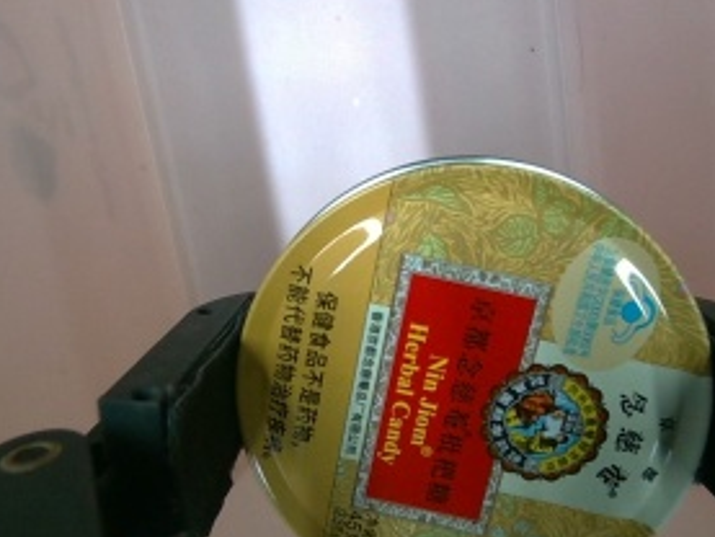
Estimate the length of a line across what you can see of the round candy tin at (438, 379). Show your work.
Actual size ~ 6.2 cm
Edges: (238, 379), (708, 379)
Apparent size = 708 - 238 = 470 px
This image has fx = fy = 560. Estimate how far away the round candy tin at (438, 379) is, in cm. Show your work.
Depth = focal length * actual size / apparent size = 560 * 6.2 / 470 = 7.4 cm
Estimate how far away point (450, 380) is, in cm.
7.1
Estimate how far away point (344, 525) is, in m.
0.076
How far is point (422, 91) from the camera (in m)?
0.192
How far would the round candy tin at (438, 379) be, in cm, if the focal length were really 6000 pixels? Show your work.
Depth = focal length * actual size / apparent size = 6000 * 6.2 / 470 = 79.1 cm
